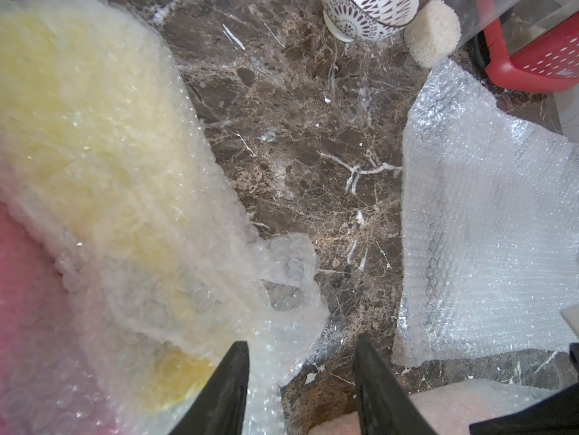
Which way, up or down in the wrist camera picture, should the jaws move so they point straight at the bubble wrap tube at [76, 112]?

up

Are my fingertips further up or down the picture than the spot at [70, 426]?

up

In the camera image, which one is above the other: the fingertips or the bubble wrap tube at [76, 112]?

the bubble wrap tube at [76, 112]

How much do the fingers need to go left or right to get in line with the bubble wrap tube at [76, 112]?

left 9.0 cm

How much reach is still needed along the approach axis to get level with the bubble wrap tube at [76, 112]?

about 4.3 cm

